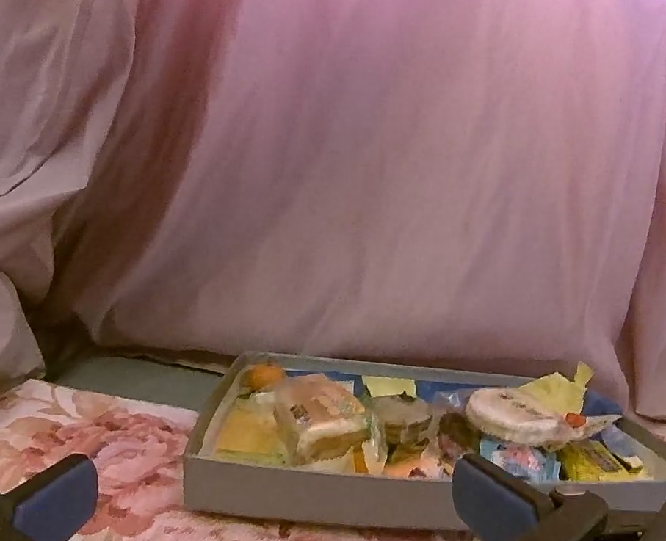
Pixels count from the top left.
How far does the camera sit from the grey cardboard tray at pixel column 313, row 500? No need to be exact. approx. 28 cm
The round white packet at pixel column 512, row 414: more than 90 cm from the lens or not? no
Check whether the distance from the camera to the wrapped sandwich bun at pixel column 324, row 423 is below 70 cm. yes
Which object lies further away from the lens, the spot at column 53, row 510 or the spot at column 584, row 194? the spot at column 584, row 194
